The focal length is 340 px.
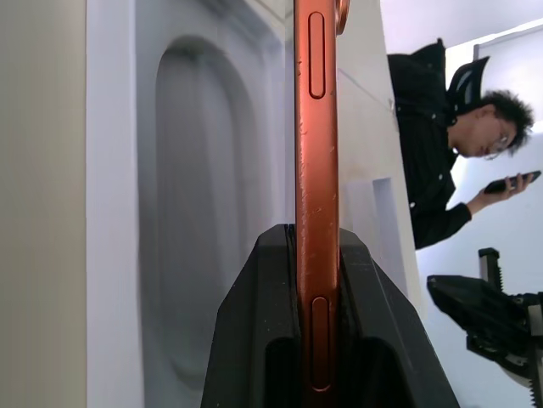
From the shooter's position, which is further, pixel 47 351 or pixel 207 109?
pixel 207 109

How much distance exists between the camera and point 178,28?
12.6cm

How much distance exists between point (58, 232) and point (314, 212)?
6.7 centimetres

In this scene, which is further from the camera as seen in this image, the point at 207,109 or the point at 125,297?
the point at 207,109

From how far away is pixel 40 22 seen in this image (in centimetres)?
8.8

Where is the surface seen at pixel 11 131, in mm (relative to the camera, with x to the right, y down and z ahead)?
(-63, -18, 80)

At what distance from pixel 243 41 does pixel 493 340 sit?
228 mm

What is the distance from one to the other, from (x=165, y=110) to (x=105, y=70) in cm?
2.2

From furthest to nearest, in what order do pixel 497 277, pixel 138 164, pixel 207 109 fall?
pixel 497 277, pixel 207 109, pixel 138 164

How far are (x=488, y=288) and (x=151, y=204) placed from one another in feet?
0.693

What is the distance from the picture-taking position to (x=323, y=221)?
2.54 inches

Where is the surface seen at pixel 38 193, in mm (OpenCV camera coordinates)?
(-58, -3, 83)

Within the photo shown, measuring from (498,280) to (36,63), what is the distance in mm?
311

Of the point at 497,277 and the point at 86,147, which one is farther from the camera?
the point at 497,277

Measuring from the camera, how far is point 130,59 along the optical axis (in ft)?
0.335

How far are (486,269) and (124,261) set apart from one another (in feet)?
0.909

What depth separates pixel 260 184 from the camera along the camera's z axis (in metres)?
0.167

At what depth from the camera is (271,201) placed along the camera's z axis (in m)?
0.174

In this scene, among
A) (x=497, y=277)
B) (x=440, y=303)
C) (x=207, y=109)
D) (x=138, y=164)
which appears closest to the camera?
(x=138, y=164)

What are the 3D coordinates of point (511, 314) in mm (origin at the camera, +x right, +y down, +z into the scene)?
(150, 68, 205)

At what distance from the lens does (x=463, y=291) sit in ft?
0.658

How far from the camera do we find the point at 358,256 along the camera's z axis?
7.3 cm

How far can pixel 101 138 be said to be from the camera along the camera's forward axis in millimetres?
95
